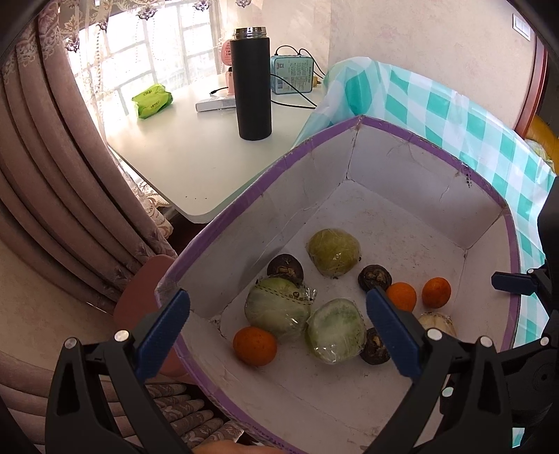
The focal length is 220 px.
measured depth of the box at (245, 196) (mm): 162
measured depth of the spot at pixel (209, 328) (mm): 182
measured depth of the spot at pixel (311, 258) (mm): 251
